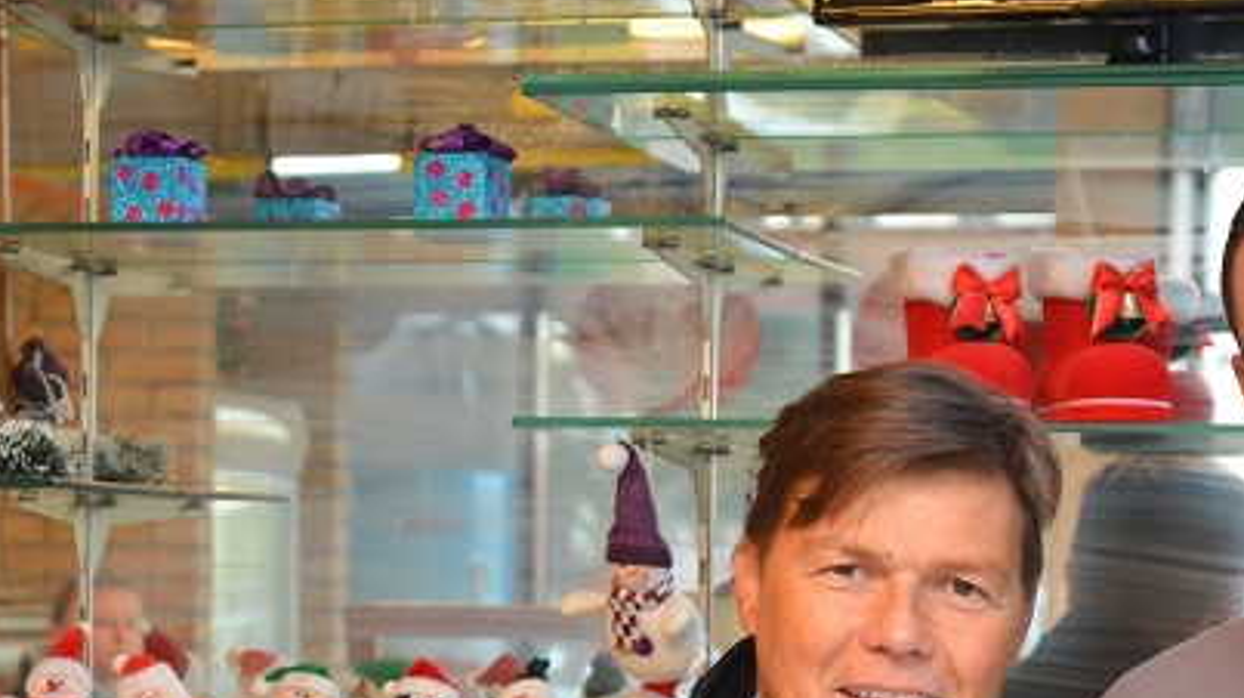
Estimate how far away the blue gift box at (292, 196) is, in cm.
333.8
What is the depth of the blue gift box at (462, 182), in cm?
325.6
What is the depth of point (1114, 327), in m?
2.949
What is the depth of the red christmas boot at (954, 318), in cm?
295.7
